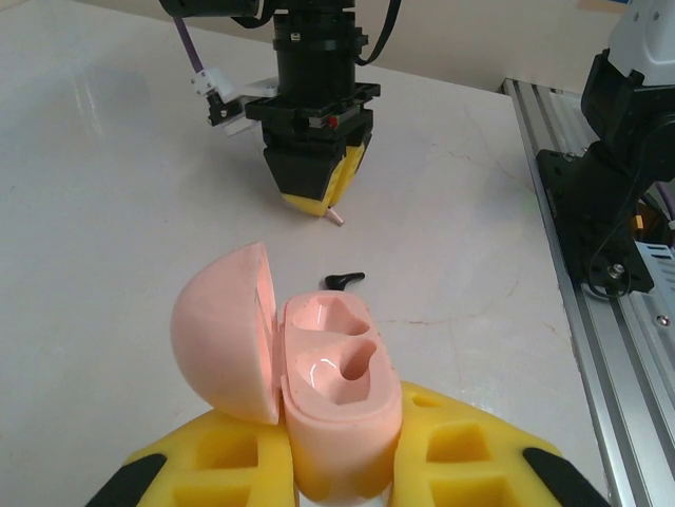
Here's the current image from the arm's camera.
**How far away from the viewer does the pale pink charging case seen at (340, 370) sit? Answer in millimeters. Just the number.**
82

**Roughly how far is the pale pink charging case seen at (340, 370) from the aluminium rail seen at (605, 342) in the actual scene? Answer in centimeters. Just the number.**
31.2

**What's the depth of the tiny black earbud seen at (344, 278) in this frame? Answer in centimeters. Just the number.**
30.7

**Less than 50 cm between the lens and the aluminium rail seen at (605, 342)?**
yes

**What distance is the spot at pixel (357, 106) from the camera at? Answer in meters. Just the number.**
0.305

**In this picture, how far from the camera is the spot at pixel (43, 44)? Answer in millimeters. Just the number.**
505

